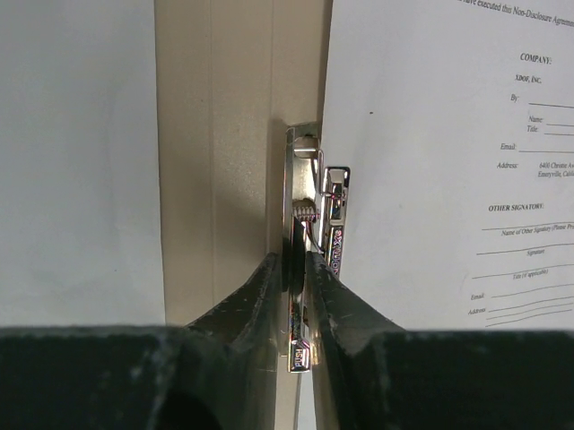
Input: Please tell me the depth of point (120, 154) as seen from the camera.
Options: 24 cm | 12 cm | 46 cm
Output: 12 cm
Input: Point (306, 360) and point (332, 43): which one is nearer to the camera?
Options: point (332, 43) | point (306, 360)
Output: point (332, 43)
Input: please estimate depth for the printed sheet located at (485, 161)
Options: 18 cm | 10 cm
Output: 18 cm
Input: does point (166, 57) exceed 26 cm in distance from the camera
Options: Yes | No
Output: No
Input: Tell me how far into the scene point (508, 55) sits, measured from the camera.
Options: 32 cm | 16 cm
Output: 16 cm
Input: Which is further into the scene, point (363, 334) or point (391, 192)?
Options: point (391, 192) | point (363, 334)
Output: point (391, 192)
